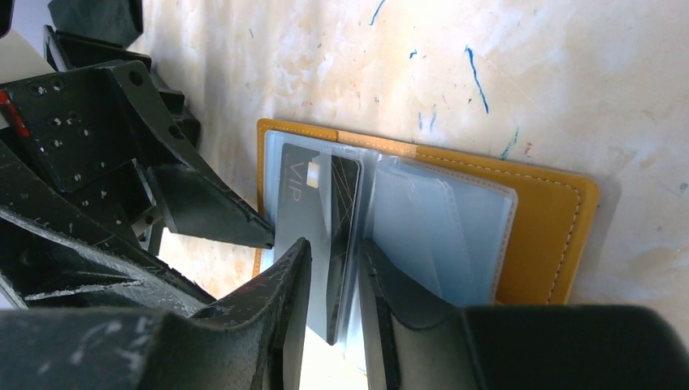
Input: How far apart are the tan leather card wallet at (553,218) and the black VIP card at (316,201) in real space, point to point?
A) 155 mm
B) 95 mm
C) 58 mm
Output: B)
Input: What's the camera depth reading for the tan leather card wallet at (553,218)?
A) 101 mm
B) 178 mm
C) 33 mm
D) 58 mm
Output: A)
